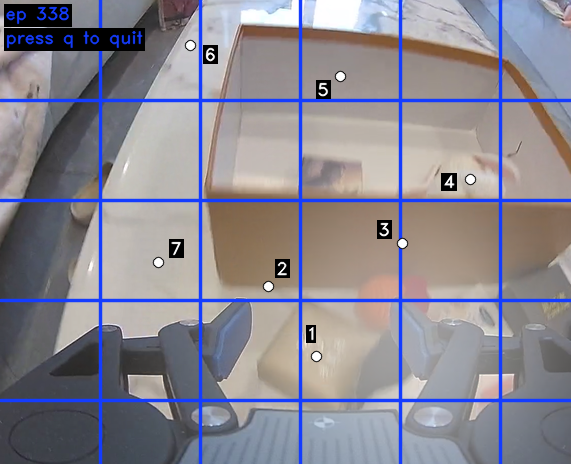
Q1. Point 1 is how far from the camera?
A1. 225 millimeters

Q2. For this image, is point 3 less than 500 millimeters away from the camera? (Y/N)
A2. Y

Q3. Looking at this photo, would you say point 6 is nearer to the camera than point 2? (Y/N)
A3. N

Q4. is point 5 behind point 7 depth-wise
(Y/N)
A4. Y

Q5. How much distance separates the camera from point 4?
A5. 276 millimeters

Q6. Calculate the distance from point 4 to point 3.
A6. 93 millimeters

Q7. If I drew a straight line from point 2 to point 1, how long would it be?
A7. 83 millimeters

